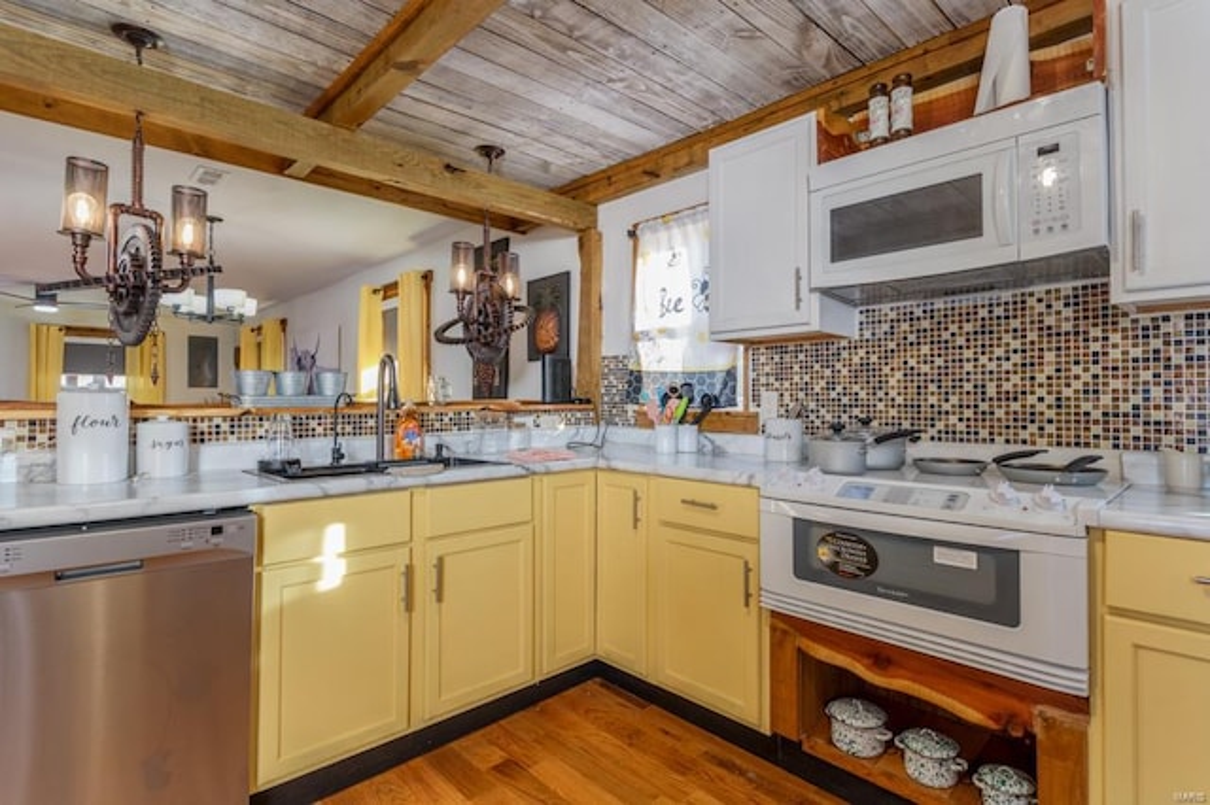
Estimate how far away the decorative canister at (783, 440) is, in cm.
231.8
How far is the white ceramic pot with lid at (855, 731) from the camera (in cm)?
178.5
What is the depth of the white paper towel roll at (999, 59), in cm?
173.1
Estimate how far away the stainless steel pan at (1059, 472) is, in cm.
164.5
